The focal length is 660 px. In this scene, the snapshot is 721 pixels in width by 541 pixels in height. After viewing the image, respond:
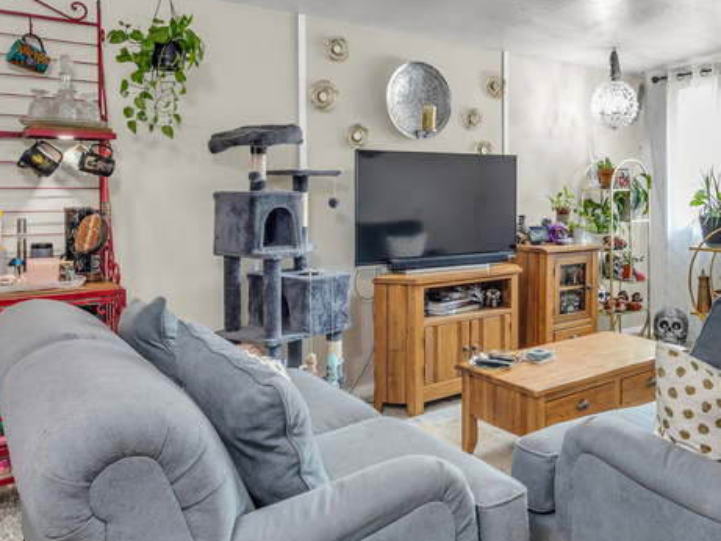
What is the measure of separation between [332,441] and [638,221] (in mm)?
3936

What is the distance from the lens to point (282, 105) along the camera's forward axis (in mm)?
3963

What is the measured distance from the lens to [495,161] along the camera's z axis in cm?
440

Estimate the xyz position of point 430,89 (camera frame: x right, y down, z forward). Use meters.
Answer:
(0.49, -1.21, 4.31)

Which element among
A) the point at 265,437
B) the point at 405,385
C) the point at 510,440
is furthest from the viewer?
the point at 405,385

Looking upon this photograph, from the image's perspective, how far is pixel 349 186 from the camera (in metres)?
4.20

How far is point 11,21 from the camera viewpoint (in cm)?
335

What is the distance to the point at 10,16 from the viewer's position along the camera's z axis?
3.32 m

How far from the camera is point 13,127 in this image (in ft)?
11.2

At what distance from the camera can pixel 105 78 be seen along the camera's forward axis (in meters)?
3.53

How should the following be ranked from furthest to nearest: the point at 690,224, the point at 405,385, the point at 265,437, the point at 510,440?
the point at 690,224 → the point at 405,385 → the point at 510,440 → the point at 265,437

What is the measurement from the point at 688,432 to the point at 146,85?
307 cm

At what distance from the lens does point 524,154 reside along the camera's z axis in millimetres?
4801

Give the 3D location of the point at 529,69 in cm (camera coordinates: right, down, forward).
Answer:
(129, -153, 475)

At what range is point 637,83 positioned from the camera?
513 cm

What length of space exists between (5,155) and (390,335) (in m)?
2.05

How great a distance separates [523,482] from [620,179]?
150 inches

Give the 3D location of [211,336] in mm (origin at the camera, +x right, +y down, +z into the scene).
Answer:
(-340, 157, 1790)

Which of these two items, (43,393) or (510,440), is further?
(510,440)

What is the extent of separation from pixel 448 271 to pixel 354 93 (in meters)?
1.26

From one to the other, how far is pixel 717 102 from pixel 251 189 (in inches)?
136

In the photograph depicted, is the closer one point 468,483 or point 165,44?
point 468,483

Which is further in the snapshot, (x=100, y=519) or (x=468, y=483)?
(x=468, y=483)
